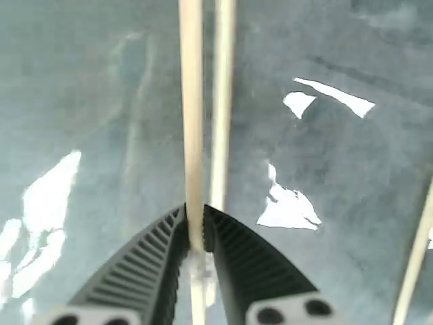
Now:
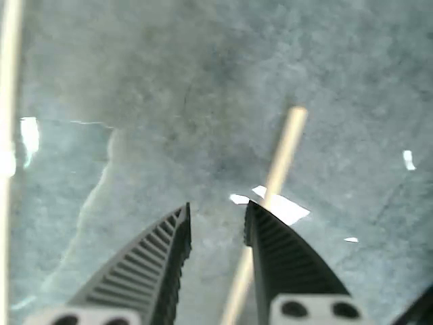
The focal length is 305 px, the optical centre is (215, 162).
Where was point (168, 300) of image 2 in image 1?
on the gripper
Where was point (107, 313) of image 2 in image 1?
on the gripper
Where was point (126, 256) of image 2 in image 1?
on the gripper
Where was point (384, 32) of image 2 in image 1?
out of view
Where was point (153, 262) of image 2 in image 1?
on the gripper
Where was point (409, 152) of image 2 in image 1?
out of view
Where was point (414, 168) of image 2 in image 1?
out of view
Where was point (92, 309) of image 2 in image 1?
on the gripper
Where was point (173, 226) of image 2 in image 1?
on the gripper
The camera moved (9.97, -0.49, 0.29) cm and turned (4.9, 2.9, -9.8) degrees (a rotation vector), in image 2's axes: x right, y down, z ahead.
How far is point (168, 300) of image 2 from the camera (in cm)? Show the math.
Match in image 1: it moves with the camera, so can't triangulate
Depth by eye ≈ 8.9 cm
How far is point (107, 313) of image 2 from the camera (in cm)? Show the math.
Match in image 1: it moves with the camera, so can't triangulate
Depth by eye ≈ 7.1 cm
